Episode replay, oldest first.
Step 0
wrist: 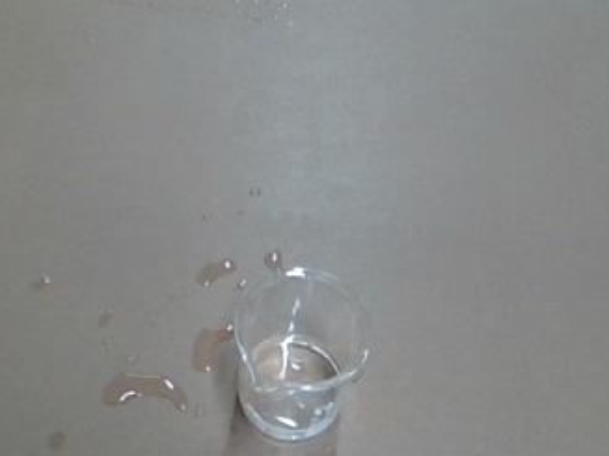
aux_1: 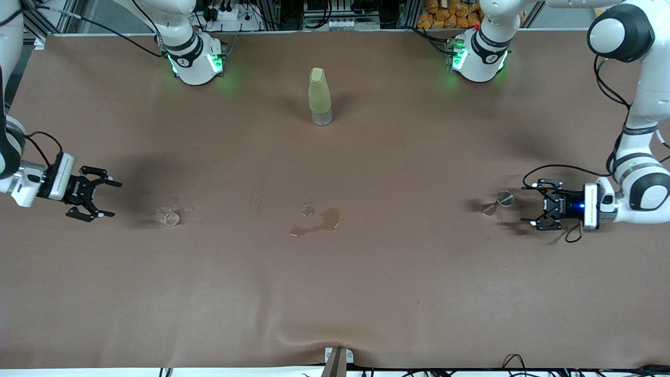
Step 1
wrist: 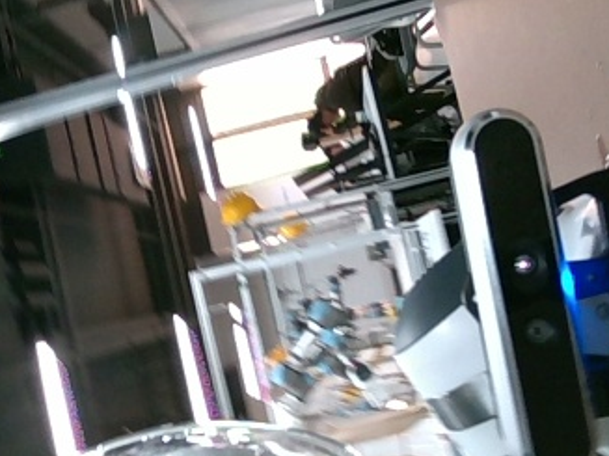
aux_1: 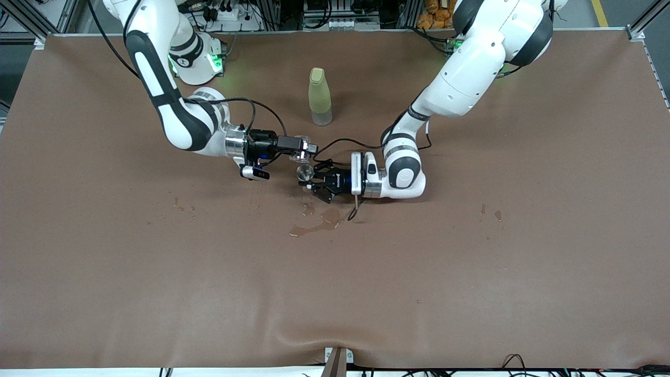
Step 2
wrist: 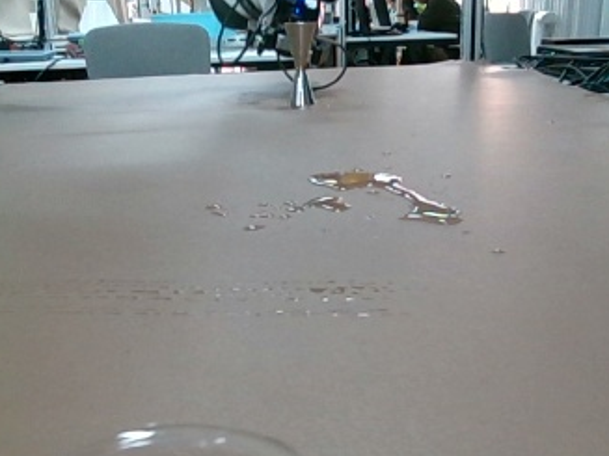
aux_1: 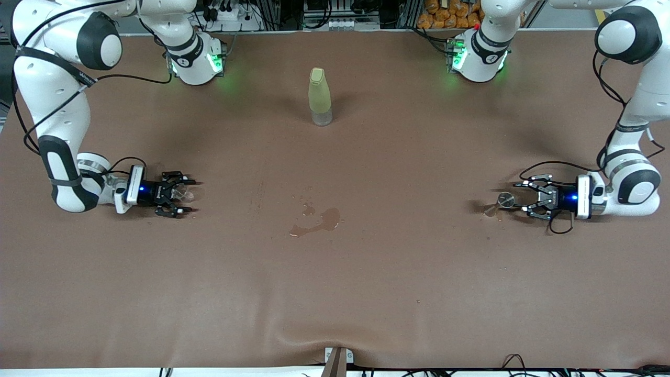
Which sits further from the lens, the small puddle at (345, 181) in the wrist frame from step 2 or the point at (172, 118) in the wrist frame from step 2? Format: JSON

{"estimate": "point at (172, 118) in the wrist frame from step 2"}

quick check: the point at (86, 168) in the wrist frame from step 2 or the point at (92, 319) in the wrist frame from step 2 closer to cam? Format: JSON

{"estimate": "point at (92, 319) in the wrist frame from step 2"}

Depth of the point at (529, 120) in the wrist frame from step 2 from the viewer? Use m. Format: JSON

{"estimate_m": 0.867}

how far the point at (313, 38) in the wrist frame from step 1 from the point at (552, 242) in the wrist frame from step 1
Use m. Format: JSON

{"estimate_m": 1.245}

